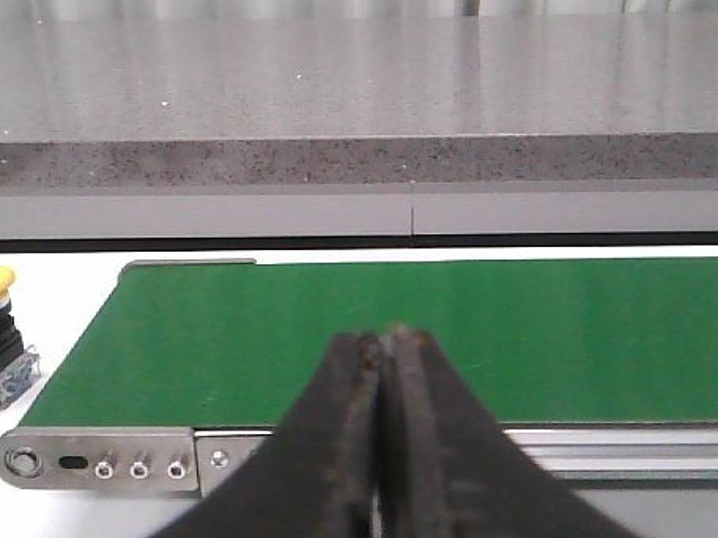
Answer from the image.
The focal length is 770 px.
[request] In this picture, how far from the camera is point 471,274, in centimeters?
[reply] 43.5
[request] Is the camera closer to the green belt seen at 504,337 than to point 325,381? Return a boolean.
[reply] False
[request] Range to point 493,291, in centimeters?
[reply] 41.6
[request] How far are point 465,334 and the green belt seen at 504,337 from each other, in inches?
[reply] 0.7
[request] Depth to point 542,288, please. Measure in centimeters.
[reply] 41.7
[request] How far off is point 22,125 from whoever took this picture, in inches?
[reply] 25.1
